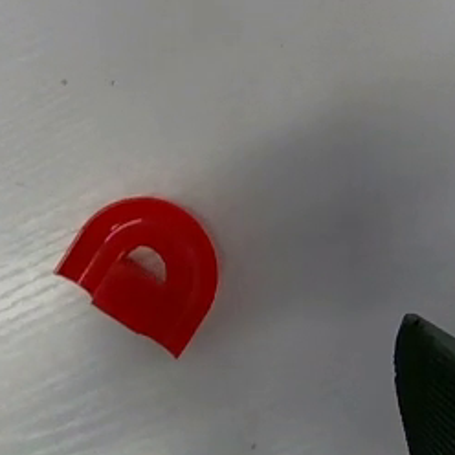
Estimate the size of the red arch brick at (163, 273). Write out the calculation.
True size ≈ 4.9 cm
Edge pixels: (85, 223), (212, 304)
Size in pixels = √((212 − 85)² + (304 − 223)²) = 151 px
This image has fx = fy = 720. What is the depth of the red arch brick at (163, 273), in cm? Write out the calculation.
Depth = focal length × true size / size in pixels = 720 × 4.9 / 151 = 23.4 cm
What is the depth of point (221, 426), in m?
0.237
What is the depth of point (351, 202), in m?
0.235
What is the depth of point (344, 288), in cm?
23.6
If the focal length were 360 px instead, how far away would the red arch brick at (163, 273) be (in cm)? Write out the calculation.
Depth = focal length × true size / size in pixels = 360 × 4.9 / 151 = 11.7 cm
